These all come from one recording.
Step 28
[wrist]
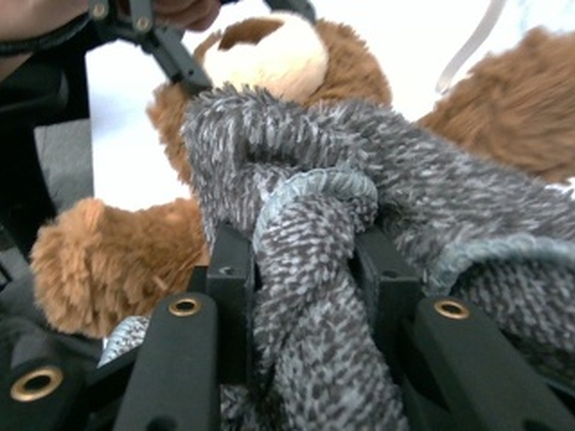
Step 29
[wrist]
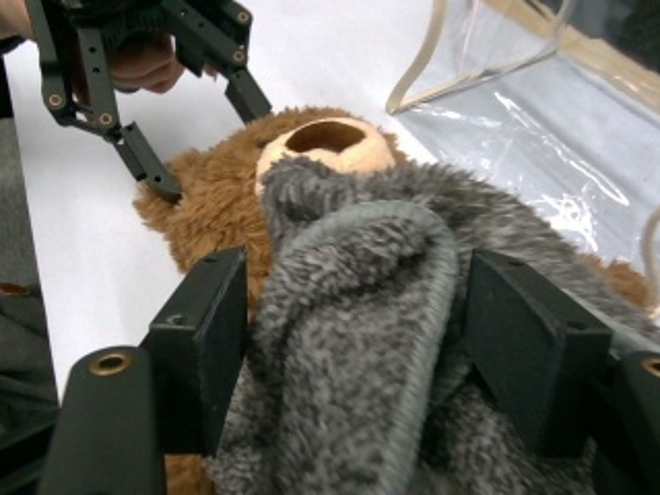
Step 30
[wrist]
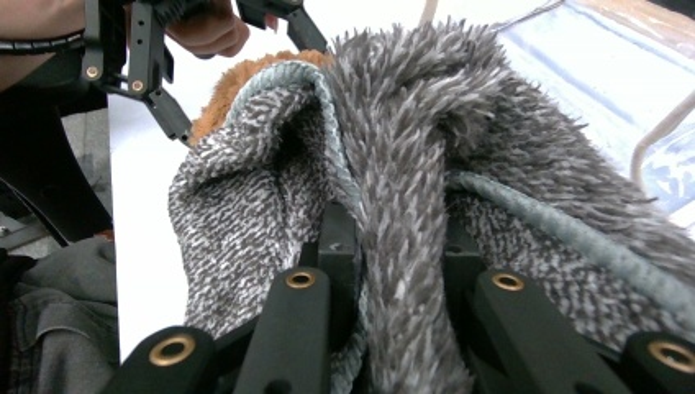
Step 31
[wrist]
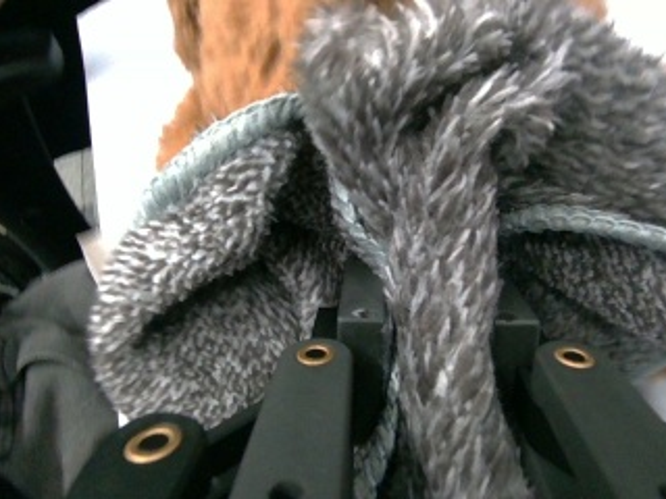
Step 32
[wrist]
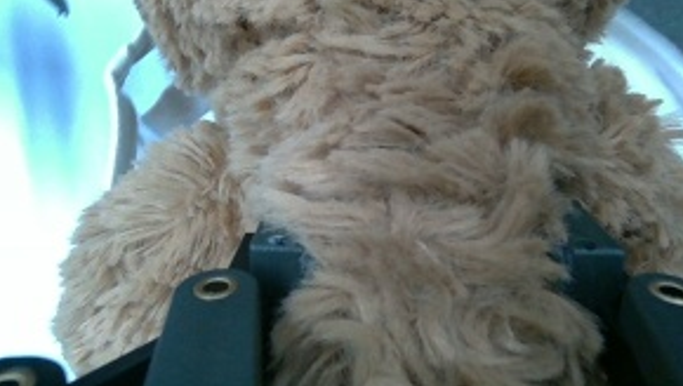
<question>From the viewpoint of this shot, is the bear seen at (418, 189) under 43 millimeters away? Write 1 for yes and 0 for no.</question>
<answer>0</answer>
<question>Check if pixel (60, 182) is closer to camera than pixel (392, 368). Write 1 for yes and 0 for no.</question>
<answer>0</answer>
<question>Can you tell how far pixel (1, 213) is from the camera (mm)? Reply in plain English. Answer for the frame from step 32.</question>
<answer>That's 394 millimeters.</answer>
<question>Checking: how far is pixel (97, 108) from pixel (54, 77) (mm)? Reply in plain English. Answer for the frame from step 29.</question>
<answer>Somewhere around 23 millimeters.</answer>
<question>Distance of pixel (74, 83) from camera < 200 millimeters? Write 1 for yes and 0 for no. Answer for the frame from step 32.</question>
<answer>0</answer>
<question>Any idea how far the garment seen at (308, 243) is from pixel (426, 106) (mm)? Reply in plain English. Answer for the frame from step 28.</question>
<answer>About 277 millimeters, straight-line.</answer>
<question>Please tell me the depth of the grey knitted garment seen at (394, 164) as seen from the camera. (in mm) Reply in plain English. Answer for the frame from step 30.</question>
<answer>Looks like 83 millimeters.</answer>
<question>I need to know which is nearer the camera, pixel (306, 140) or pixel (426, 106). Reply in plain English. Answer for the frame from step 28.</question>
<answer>That's pixel (306, 140).</answer>
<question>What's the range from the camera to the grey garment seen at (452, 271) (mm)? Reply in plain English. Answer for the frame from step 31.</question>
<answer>About 73 millimeters.</answer>
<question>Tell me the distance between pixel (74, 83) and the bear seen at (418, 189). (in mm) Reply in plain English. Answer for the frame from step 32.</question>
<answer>I'd say 434 millimeters.</answer>
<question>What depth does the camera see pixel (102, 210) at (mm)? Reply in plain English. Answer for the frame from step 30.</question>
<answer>Maybe 531 millimeters.</answer>
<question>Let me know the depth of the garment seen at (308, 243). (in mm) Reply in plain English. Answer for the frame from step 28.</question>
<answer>I'd estimate 83 millimeters.</answer>
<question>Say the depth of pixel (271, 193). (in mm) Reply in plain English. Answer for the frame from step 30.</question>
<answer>I'd estimate 113 millimeters.</answer>
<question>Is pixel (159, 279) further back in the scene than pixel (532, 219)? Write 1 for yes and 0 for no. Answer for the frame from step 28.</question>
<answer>1</answer>
